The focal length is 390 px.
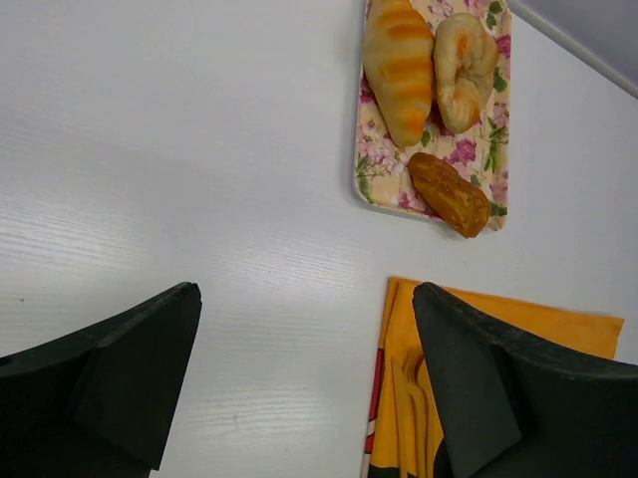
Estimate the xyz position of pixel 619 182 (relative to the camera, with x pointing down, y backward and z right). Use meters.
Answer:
(-0.098, -0.609, 0.470)

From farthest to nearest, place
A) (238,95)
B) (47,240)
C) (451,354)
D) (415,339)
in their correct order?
(415,339) > (238,95) > (47,240) > (451,354)

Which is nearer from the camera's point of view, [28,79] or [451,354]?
[451,354]

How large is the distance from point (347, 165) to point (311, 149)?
0.127 feet

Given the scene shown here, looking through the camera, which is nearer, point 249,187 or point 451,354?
point 451,354

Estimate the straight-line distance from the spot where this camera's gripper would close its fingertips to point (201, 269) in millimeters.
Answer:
172

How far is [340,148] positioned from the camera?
0.36m

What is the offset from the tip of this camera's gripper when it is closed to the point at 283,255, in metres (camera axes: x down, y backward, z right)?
(-0.007, -0.182, -0.027)

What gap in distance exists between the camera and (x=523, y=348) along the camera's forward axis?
8.1cm

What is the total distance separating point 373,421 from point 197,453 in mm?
158

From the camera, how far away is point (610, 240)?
0.58m

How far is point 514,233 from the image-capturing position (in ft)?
1.57

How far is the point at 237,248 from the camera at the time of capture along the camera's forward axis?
31.2 centimetres

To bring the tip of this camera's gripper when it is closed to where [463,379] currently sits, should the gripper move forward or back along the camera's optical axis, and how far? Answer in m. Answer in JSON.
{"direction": "back", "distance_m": 0.051}

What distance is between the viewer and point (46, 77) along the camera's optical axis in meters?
0.26

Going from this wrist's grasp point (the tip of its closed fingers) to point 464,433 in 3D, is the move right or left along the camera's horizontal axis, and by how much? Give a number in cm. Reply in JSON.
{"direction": "right", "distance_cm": 4.2}

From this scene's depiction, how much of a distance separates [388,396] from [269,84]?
0.993 ft

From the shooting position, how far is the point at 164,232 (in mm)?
287

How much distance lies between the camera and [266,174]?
32.8cm

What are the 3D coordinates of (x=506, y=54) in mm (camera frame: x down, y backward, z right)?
(-233, -473, 227)

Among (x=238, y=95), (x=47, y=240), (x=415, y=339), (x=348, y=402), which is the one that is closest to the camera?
(x=47, y=240)

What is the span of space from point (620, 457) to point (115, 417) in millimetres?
95

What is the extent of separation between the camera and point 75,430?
0.244 feet

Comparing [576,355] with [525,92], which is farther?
[525,92]

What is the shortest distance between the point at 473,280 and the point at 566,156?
26.4cm

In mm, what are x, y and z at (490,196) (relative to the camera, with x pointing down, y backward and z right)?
(-56, -458, 199)

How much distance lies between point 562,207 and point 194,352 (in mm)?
505
